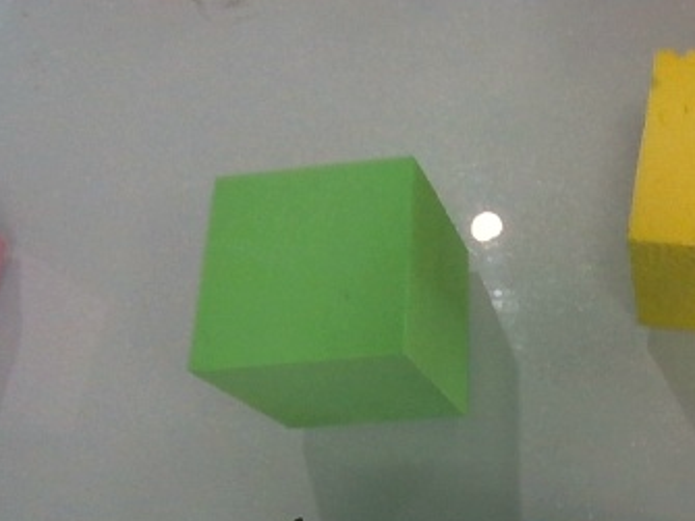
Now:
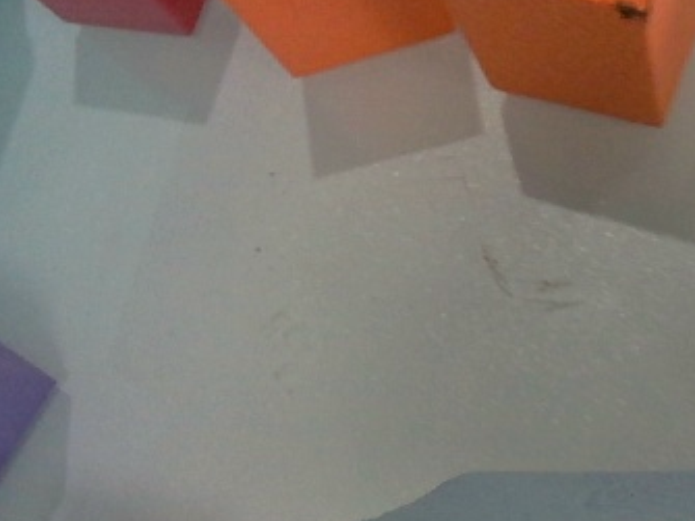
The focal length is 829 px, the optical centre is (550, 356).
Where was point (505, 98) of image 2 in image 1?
out of view
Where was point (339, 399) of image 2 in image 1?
[83, 100]
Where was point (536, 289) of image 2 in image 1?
[226, 10]
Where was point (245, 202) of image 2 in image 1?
out of view
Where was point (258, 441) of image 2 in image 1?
[21, 136]
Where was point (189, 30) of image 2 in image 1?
out of view
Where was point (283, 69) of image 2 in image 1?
out of view
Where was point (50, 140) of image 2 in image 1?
out of view
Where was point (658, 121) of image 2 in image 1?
out of view
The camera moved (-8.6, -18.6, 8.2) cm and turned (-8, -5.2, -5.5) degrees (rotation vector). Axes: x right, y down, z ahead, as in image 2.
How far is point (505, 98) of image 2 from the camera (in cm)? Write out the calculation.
Match in image 1: out of view, so can't triangulate
Depth ≈ 27.2 cm
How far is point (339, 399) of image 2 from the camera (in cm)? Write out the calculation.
Match in image 1: (83, 100)
Lens distortion: small
With the camera's turn undone = (83, 100) rotated by (8, 5.2, 5.5) degrees = (186, -60)
Disparity in y = -60 - 399 = -459 px
Pixels from centre = -60 - 356 = -416 px
Depth = (focal length · move down - pixels from centre · move ahead) / disparity = (829 · (-18.6) - (-416) · 8.2) / (-459) = (-15419.4 - (-3411.2)) / (-459) = -12008.2 / (-459) = 26.2 cm
